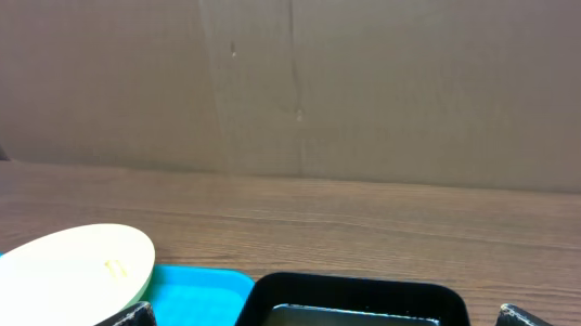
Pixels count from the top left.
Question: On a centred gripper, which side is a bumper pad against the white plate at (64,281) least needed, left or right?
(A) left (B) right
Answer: B

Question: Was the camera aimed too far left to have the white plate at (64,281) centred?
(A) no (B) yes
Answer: A

